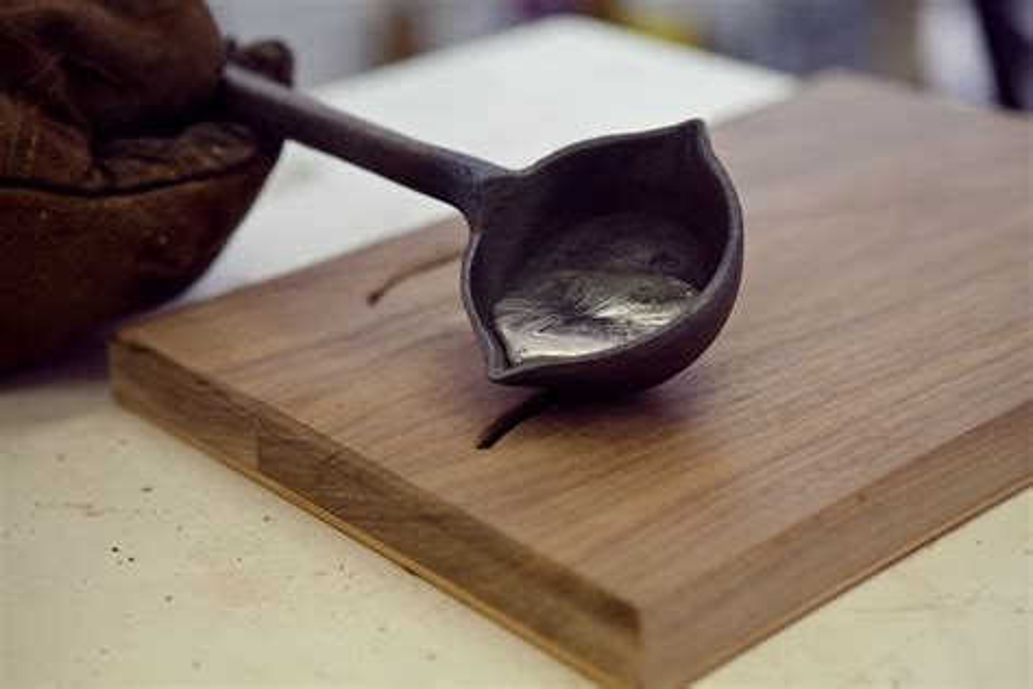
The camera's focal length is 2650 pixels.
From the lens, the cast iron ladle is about 81.4 cm away.
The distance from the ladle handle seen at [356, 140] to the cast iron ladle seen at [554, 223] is 7.3 cm.
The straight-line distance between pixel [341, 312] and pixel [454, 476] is 12.6 cm.
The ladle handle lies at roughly 83.9 cm from the camera.
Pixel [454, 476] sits 75.3 cm from the camera.
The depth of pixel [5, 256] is 81.5 cm.
